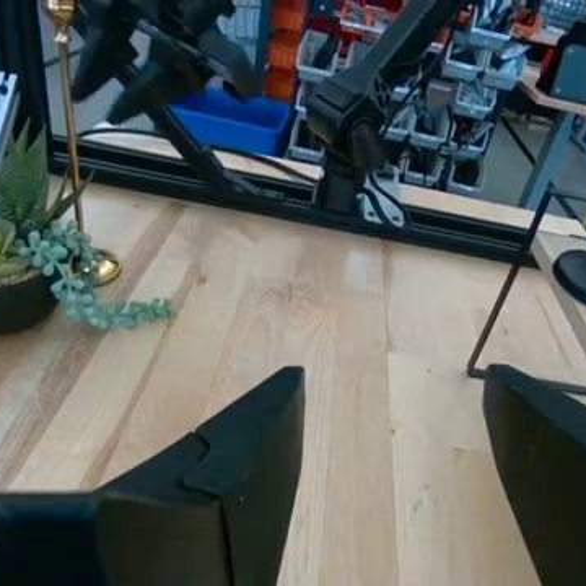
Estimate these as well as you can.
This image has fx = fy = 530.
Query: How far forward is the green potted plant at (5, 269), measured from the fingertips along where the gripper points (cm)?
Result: 25.4 cm
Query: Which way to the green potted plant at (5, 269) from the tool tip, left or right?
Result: left
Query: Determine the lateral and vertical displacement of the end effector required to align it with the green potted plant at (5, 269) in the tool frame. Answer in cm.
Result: left 24.7 cm / down 5.3 cm
